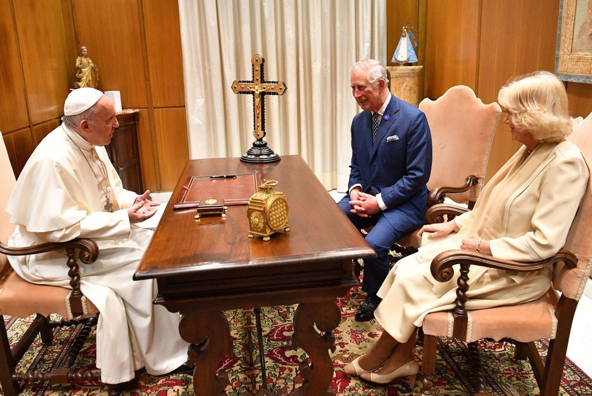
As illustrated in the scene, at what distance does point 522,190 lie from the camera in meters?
2.05

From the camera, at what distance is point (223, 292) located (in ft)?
5.99

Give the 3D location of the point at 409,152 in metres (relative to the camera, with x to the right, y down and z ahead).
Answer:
(0.67, -0.26, 2.94)

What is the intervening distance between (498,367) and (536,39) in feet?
8.04

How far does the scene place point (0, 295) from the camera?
229 cm

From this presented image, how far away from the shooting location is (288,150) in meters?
5.83

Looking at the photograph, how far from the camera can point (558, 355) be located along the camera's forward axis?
2.05 m

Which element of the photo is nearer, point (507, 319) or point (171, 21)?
point (507, 319)

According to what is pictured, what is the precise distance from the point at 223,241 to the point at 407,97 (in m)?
3.95

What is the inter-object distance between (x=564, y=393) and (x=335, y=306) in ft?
4.17

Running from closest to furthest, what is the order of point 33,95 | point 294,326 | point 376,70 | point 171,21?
1. point 294,326
2. point 376,70
3. point 33,95
4. point 171,21

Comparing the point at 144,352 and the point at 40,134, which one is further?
the point at 40,134

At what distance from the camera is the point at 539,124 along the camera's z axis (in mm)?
1957

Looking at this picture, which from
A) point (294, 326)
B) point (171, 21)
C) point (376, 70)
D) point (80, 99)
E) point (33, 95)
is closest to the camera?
point (294, 326)

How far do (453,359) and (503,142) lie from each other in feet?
7.25

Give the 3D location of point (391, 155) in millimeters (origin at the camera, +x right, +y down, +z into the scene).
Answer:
(571, -253, 3004)

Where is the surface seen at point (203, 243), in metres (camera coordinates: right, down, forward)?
(-0.35, 0.17, 1.91)

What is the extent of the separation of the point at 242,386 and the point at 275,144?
359cm

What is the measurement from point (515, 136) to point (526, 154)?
0.45 ft

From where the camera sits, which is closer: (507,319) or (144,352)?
(507,319)

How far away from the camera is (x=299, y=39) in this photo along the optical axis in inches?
215

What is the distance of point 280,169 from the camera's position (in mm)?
3158

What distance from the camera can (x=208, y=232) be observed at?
79.6 inches
